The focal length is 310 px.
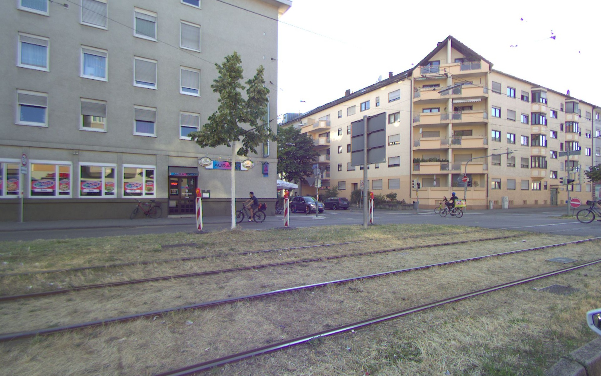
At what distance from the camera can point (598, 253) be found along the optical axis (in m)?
7.46

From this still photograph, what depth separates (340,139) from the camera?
4938 centimetres

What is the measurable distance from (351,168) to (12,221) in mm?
39150

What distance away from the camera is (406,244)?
329 inches

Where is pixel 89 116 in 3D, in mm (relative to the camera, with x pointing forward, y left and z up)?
(20614, 14230, 4714)

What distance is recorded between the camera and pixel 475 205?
3517 centimetres

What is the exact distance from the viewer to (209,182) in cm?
1988

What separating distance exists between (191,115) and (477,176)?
32499mm

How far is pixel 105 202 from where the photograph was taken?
55.7 ft

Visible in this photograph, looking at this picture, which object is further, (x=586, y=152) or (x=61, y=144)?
(x=586, y=152)

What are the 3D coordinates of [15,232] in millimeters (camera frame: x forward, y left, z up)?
(11406, 10649, -1489)

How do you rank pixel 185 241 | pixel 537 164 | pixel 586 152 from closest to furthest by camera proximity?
pixel 185 241 → pixel 537 164 → pixel 586 152

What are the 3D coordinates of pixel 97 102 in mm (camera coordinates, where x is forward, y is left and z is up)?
(16850, 11233, 4600)

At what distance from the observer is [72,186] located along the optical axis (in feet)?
53.2

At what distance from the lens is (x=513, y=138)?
3915cm

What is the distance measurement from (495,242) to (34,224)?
18.0 m

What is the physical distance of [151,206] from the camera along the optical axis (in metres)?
17.9

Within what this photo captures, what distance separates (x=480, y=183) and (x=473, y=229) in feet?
92.2

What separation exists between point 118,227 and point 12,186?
6.91 metres

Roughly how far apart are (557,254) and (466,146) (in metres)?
32.8

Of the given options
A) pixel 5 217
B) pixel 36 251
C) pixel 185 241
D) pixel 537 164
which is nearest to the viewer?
pixel 36 251

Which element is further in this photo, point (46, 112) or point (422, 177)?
point (422, 177)
